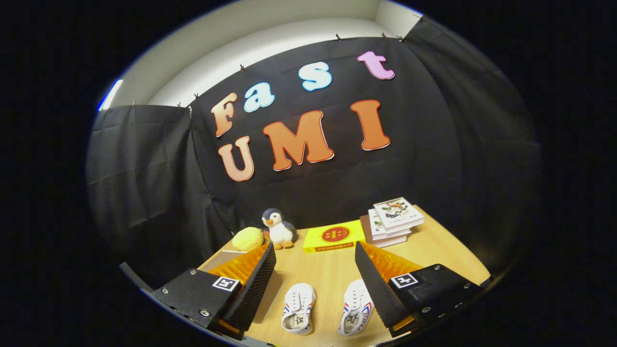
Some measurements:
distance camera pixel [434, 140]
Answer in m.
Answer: 0.686
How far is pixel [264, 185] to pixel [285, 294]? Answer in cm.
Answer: 74.1
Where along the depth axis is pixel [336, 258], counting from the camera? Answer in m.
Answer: 0.523
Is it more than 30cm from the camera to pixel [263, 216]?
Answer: yes
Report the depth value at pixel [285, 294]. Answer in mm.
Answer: 359
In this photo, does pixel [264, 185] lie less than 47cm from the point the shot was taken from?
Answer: no
